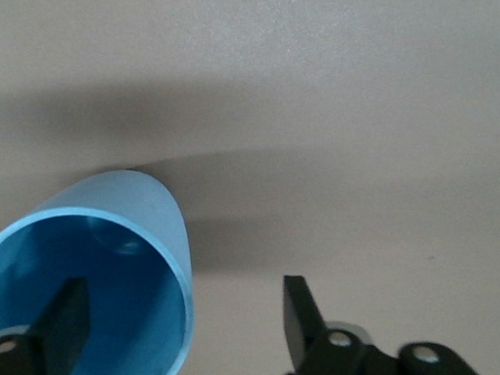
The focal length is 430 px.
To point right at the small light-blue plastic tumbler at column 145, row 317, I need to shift 0.8 inches left and 1.0 inches down.
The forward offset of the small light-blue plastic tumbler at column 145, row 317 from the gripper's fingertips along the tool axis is 1.1 inches.
